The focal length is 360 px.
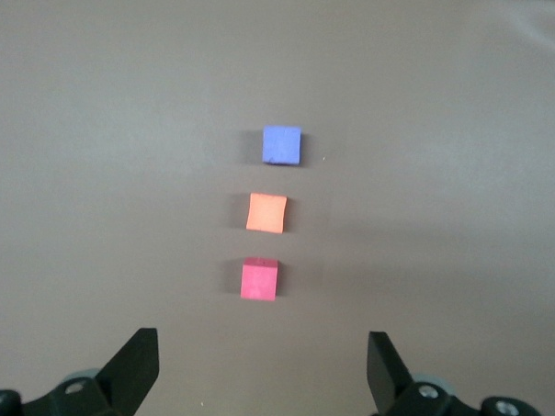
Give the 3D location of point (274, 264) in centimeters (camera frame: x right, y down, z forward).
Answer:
(-0.6, 10.2, 64.6)

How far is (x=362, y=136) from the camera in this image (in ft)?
2.131

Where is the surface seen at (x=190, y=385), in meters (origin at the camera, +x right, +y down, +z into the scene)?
(-0.169, 0.346, 0.685)

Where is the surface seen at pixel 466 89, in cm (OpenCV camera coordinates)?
(34.5, -21.7, 64.4)

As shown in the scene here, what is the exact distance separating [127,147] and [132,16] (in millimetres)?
225

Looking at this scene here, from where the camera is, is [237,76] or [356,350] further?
[356,350]

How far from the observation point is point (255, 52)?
63.6cm

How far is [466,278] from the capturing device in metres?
0.673

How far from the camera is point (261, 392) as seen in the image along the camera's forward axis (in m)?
0.687

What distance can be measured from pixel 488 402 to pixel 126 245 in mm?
657

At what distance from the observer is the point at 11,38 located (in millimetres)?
631

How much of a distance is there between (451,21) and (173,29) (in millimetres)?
496

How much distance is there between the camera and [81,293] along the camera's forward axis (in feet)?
2.191

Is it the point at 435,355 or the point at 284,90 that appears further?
the point at 435,355

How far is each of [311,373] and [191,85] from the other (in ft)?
1.918

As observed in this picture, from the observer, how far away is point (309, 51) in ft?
2.088

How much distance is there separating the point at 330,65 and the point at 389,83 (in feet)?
0.364

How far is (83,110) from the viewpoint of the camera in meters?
0.641

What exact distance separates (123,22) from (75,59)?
0.106 metres

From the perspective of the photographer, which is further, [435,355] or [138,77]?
[435,355]

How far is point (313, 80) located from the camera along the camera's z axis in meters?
0.641
